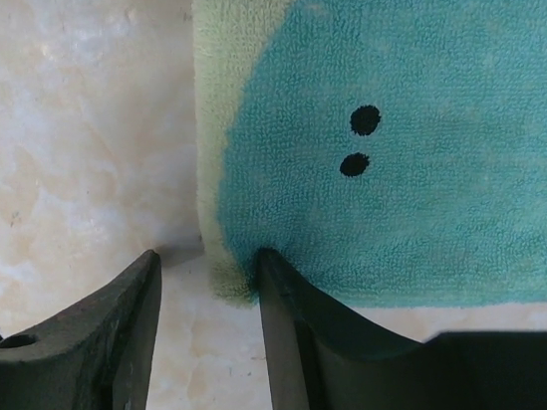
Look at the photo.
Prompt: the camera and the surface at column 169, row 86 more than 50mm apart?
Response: Yes.

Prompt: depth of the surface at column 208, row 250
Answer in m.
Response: 0.15m from the camera.

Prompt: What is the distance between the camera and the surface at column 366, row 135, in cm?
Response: It's roughly 14cm from the lens.

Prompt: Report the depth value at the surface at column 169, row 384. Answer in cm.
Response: Maybe 17cm.

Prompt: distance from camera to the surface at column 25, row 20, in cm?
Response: Around 11cm.

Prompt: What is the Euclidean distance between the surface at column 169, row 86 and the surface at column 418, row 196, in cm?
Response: Estimated: 9cm.

